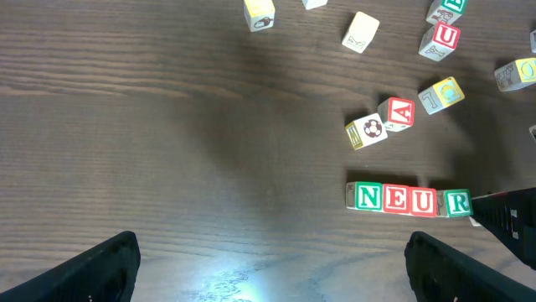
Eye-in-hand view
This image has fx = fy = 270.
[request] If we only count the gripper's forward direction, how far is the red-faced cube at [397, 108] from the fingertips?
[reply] 8.9 inches
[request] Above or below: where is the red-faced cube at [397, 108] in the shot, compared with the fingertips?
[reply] Above
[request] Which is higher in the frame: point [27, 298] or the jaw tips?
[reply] The jaw tips
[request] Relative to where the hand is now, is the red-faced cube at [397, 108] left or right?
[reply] Right
